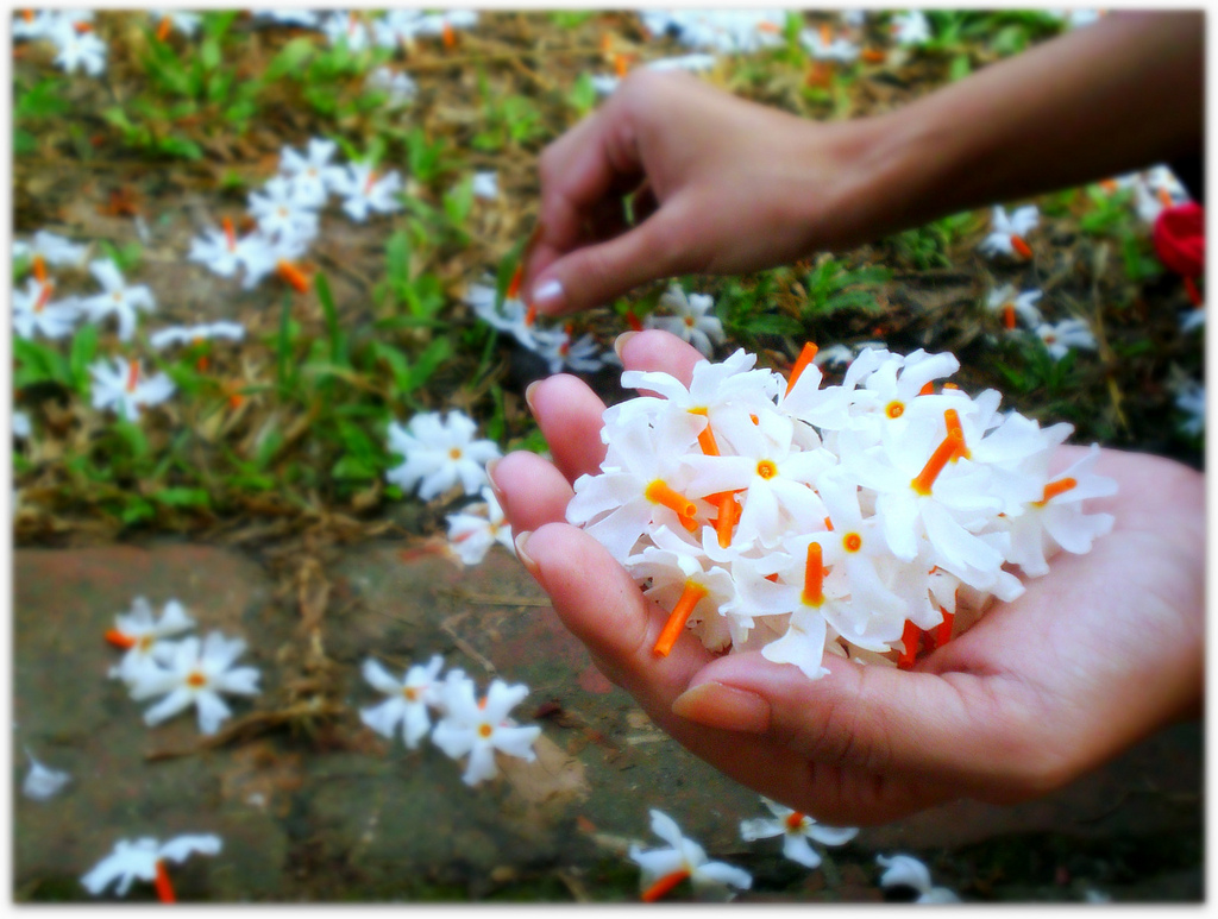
Prompt: Give the 3D distance separating the surface at (867, 542) and the pile of white flower at pixel (830, 505). (Unit: mm) Write numbers in words.
Response: eleven millimetres

Prompt: Determine whether the surface at (867, 542) is positioned at a distance of less than 98 millimetres from the camera. Reply YES or NO.
Response: NO

Prompt: Could you estimate how far the surface at (1000, 616) is from the camera? (Unit: mm) Write numbers in words.
Response: two hundred fifty-six millimetres

Prompt: For this image, determine the depth of the surface at (993, 703). (Unit: mm) Write numbers in words.
Response: two hundred fifty millimetres

Prompt: What distance is the pile of white flower at pixel (830, 505) from the camera at? (Unit: mm) Write numbers in words.
Response: two hundred twenty-nine millimetres

Prompt: How long would a straight line from the surface at (993, 703) to the surface at (1036, 529) be? (Unit: mm) Write numbers in words.
Response: forty-one millimetres

